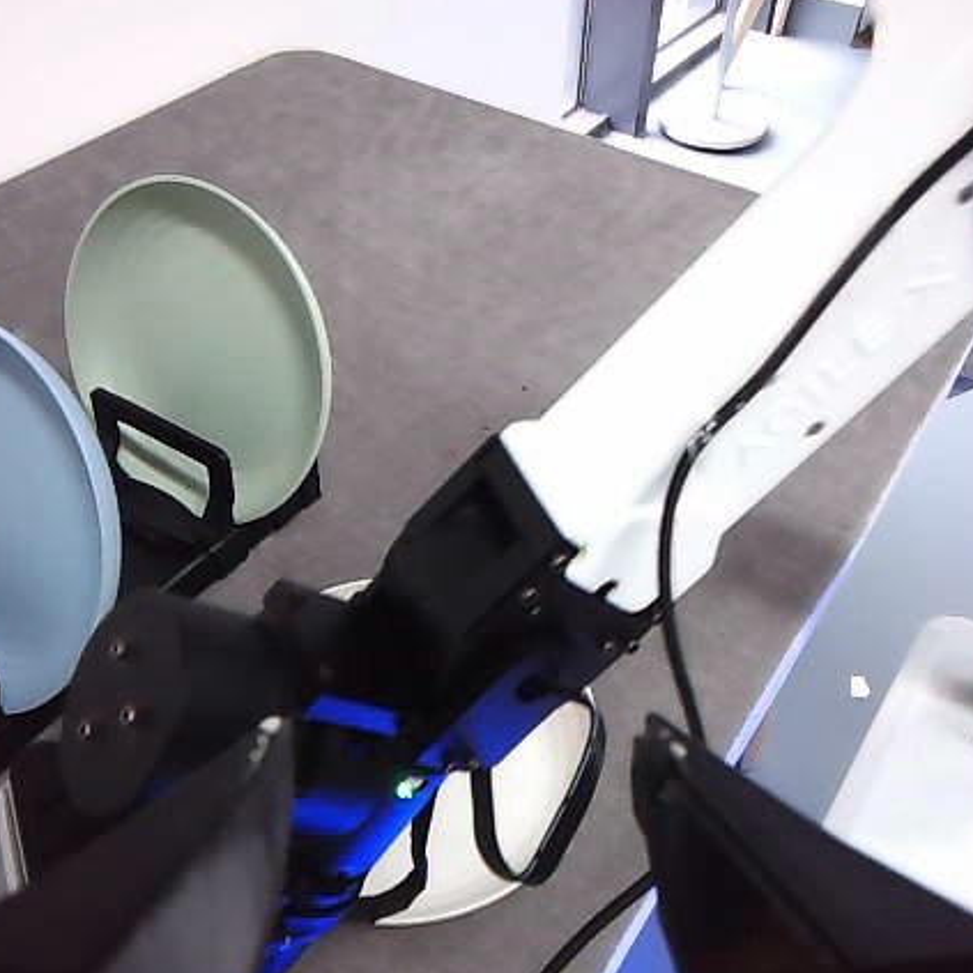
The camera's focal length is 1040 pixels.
Operator: To point the jaws dead-on at the yellow plate seen at <442, 889>, how much should they move horizontally and vertically in the gripper's frame in cm? Roughly is fine. Don't use digits.
Robot: one centimetre left / twenty-five centimetres down
